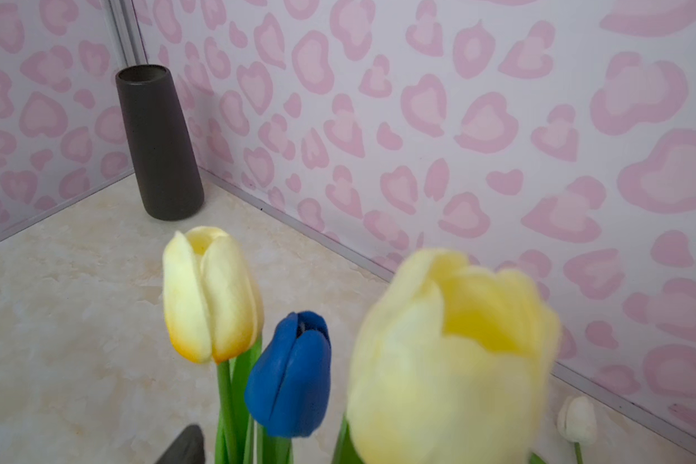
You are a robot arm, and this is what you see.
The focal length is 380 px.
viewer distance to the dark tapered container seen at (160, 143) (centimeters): 54
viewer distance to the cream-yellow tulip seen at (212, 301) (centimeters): 12
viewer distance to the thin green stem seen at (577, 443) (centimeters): 39
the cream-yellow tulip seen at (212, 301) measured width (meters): 0.03
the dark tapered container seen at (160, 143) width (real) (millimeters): 84
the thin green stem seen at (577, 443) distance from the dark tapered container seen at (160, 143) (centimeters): 61
